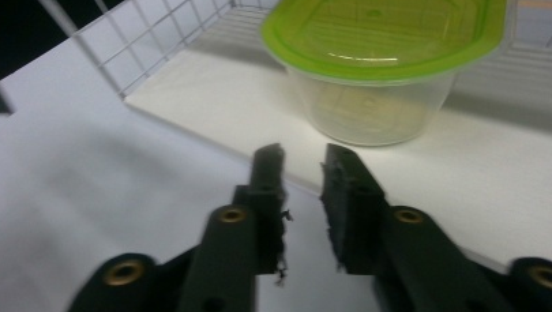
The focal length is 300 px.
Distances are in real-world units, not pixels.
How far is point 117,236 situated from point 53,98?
0.197 metres

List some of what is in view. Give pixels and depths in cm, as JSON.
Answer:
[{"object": "green lid", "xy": [383, 57], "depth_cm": 12.0}]

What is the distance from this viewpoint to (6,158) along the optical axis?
0.244m

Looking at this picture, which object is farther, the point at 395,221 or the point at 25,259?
the point at 25,259

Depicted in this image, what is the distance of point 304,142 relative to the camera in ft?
0.585

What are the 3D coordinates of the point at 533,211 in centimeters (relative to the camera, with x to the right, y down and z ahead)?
(11.2, 2.4, 12.9)

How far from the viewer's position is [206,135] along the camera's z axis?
19.7 centimetres

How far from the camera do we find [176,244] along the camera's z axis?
0.167 meters

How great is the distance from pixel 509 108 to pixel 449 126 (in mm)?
35

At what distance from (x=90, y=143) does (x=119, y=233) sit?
9.8 cm

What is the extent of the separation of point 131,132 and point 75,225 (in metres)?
0.080

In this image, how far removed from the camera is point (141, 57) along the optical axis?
0.304 m

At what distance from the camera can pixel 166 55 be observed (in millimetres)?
290

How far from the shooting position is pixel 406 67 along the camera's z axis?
0.364 feet

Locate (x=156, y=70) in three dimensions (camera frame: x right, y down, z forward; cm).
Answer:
(-10.7, -7.6, 26.1)

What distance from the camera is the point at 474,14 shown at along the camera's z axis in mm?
124

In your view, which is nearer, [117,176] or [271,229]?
[271,229]

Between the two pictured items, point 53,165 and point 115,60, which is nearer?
point 53,165
